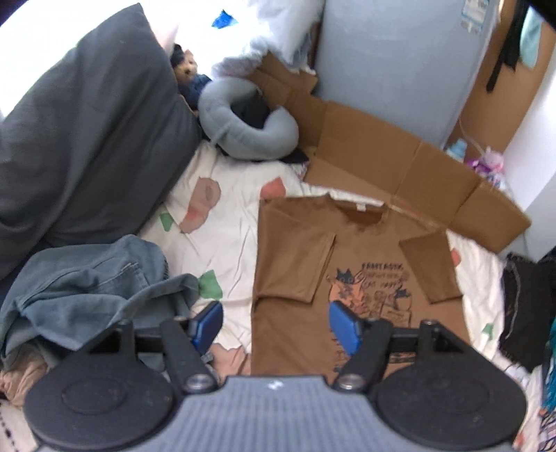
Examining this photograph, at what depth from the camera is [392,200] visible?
29.42 inches

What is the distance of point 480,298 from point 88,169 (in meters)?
0.996

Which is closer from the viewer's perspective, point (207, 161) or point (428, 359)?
point (428, 359)

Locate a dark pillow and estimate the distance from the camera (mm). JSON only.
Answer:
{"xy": [87, 139], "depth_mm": 340}

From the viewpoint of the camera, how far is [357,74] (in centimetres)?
57.3

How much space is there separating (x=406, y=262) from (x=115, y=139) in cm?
71.8

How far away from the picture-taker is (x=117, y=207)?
46.3cm

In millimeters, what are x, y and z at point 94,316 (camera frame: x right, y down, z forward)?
(-277, 111, 310)

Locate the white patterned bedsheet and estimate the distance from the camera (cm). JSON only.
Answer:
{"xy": [225, 223], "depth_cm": 58.8}

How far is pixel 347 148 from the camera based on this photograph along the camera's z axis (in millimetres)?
744

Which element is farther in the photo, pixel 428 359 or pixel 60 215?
pixel 60 215

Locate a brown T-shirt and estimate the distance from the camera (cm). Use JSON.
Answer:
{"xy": [295, 250], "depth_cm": 57.7}

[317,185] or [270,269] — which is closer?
[270,269]

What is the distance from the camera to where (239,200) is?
60.0 centimetres

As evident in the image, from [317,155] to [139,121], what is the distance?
58.0 cm

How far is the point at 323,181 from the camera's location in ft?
2.489

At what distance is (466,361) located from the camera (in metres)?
0.055

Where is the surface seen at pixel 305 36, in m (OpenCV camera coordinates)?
(0.081, -0.551, 0.509)

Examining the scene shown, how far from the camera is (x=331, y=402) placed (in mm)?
52

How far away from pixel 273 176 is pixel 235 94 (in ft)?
0.846
